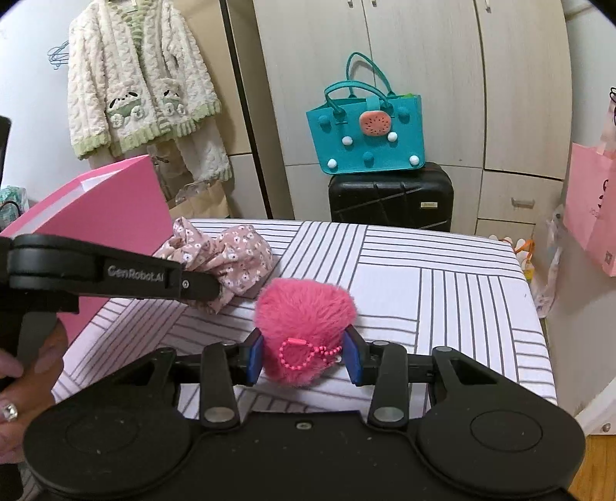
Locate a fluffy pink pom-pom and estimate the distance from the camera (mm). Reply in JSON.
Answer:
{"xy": [304, 320], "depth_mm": 141}

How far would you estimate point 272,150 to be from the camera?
44.03 inches

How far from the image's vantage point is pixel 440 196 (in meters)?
0.663

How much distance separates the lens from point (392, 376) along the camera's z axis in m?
0.080

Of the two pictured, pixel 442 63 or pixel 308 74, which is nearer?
pixel 442 63

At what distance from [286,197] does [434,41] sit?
0.835 meters

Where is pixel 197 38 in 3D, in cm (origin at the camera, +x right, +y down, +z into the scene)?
(-41.7, -89.9, 80.7)

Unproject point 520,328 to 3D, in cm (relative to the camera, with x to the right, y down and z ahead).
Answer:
(15.2, 4.3, 15.5)

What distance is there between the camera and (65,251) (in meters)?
0.074

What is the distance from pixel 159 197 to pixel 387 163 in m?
0.589

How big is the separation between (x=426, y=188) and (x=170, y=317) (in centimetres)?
66.2

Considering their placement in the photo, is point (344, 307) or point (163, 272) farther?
point (344, 307)

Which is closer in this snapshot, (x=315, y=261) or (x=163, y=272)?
(x=163, y=272)

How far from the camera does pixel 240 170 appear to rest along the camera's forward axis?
1179mm

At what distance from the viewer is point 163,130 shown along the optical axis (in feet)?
2.614

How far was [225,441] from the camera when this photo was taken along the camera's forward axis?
0.169 feet

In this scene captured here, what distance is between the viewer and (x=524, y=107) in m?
0.578

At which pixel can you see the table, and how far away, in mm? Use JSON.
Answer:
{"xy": [442, 304], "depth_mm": 188}

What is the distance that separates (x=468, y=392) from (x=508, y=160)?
3.166 ft
